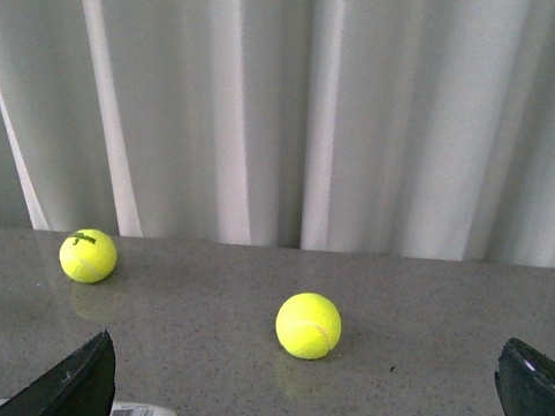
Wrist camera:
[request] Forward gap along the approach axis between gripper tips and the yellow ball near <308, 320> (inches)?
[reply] 10.9
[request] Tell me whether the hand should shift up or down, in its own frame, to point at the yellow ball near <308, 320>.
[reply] down
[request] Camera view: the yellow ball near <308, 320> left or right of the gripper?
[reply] right
